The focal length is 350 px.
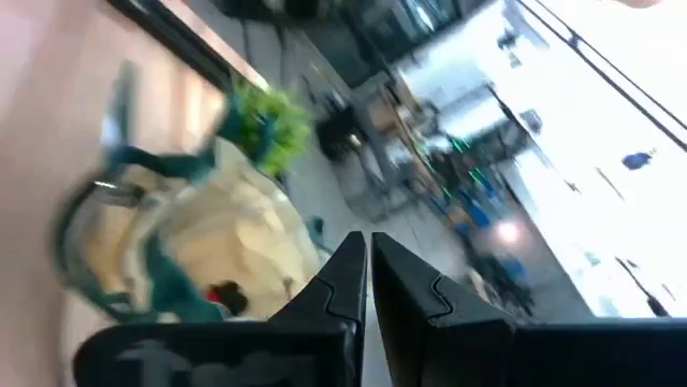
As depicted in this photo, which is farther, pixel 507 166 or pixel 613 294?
pixel 507 166

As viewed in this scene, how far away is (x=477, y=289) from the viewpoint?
2589mm

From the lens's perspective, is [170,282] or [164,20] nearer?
[170,282]

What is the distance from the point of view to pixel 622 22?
2.593 m

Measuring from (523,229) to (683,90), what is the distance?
2.030 m

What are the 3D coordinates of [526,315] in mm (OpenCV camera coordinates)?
(1593, 1077, 2980)

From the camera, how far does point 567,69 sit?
3.445 metres

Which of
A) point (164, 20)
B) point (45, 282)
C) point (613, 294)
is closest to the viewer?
point (45, 282)

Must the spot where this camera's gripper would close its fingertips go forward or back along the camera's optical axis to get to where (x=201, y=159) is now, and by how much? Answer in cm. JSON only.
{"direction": "forward", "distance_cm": 11.9}

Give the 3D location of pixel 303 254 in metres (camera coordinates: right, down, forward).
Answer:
(-0.035, 0.058, 0.318)

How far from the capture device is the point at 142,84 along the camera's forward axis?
0.437 meters

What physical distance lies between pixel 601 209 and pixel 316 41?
13.248 ft

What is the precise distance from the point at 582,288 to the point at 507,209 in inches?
44.02

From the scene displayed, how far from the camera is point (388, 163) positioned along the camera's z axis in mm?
3459

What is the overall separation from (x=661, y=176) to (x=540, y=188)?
3.249 ft

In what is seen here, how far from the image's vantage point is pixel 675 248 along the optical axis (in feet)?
9.683

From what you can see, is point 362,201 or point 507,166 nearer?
point 362,201

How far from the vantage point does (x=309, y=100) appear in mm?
3969

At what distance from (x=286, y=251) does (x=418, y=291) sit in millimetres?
260

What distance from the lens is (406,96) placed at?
13.201 ft

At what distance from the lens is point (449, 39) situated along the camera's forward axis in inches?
183.55

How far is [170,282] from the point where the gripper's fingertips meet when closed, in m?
0.111

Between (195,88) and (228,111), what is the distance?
0.651 ft

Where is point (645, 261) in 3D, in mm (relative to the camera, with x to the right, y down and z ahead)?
(2729, 641, 3094)

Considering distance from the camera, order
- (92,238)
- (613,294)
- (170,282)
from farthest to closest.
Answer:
(613,294), (92,238), (170,282)

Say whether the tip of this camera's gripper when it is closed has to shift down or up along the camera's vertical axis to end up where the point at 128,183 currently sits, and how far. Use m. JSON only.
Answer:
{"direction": "up", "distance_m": 0.023}

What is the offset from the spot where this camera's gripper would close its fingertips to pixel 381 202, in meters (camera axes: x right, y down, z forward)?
(0.417, 0.112, 3.639)
